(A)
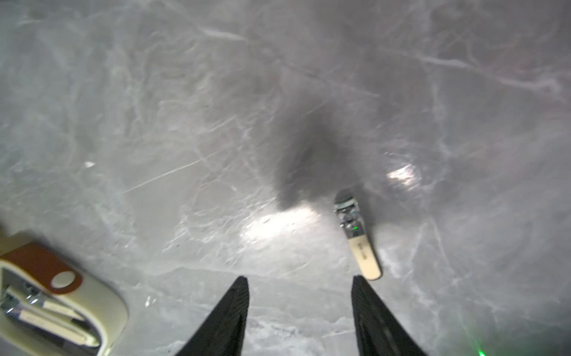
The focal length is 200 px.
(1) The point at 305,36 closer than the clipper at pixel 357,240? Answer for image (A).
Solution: yes
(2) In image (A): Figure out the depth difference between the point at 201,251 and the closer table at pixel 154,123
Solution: 2.6 cm
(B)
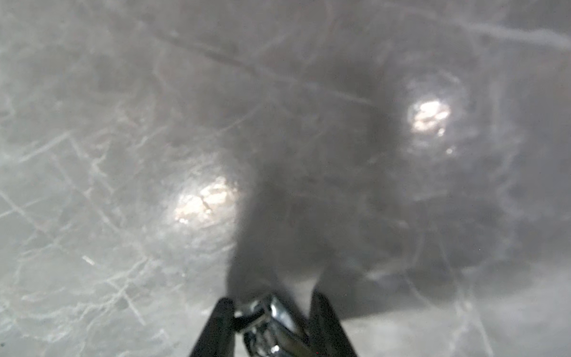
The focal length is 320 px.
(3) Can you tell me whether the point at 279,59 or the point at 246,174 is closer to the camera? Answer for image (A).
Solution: the point at 279,59
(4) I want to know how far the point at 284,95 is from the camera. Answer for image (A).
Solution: 10.3 cm
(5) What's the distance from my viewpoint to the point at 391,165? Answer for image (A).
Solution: 10.6 cm
